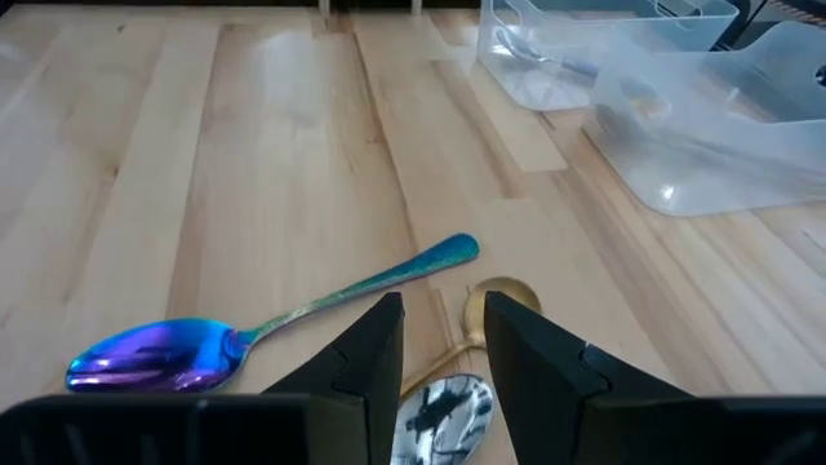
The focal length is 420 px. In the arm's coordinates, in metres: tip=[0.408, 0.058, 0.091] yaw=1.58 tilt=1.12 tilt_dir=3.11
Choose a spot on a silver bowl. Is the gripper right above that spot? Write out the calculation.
Silver bowl: at (444, 412)
Spot straight below the gripper: (418, 432)
Offset right in the picture ≈ 0.011 m
Offset up in the picture ≈ 0.008 m
Picture right, in the arm's axes = (cos(yaw), sin(yaw)) = (cos(1.58), sin(1.58)) = (-0.009, 1.000)
Picture up, in the arm's axes = (-sin(yaw), cos(yaw)) = (-1.000, -0.009)
Move = offset right × picture right + offset up × picture up = 0.011 × (-0.009, 1.000) + 0.008 × (-1.000, -0.009) = (-0.008, 0.011) m
Target = tip + move = (0.408, 0.058) + (-0.008, 0.011) = (0.400, 0.069) m
Length of the move = √((-0.008)² + 0.011²) = 0.014 m
Lined up (within 0.02 m)? 0.014 < 0.02, so yes
